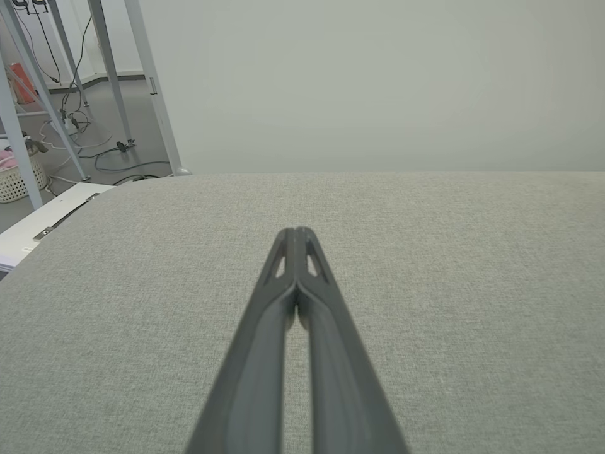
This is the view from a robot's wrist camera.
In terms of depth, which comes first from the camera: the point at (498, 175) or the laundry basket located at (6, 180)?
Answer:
point at (498, 175)
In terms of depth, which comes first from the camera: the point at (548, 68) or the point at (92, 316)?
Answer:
point at (92, 316)
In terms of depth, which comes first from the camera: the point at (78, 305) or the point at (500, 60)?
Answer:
point at (78, 305)
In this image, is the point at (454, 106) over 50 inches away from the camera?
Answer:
no
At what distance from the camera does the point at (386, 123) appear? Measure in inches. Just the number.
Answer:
25.0
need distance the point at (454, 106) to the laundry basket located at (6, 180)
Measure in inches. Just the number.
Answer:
59.5
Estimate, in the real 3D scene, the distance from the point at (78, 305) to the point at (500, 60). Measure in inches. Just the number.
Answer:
28.8
